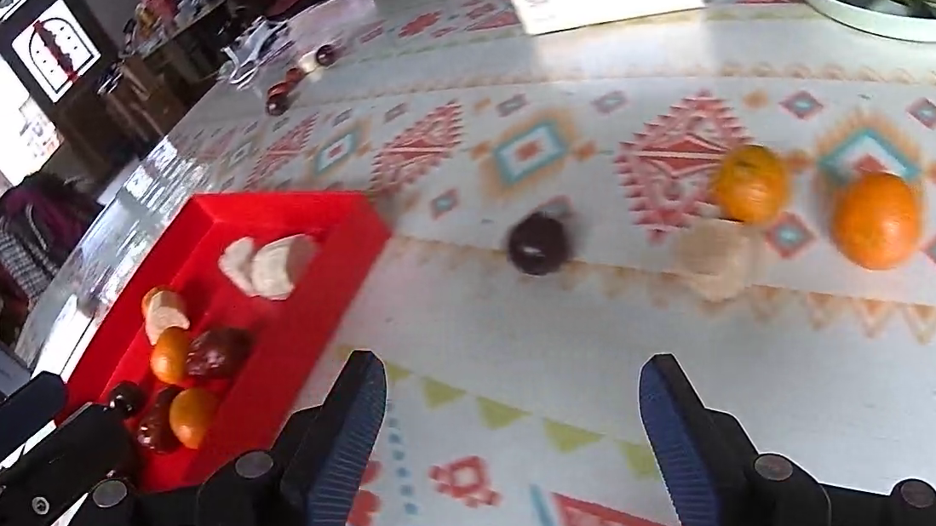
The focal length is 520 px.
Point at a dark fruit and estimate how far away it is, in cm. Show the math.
Position in the image: (538, 242)
Endpoints: (513, 264), (565, 227)
Apparent span = √((565 - 513)² + (264 - 227)²) = 64 px
Physical span ≈ 2.7 cm
Depth = focal length × physical span / apparent span = 520 × 2.7 / 64 = 21.9 cm
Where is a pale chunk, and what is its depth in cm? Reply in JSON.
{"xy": [718, 264], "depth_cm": 17.8}
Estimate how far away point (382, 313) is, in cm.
25.5
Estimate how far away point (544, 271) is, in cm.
22.3
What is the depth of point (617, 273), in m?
0.22
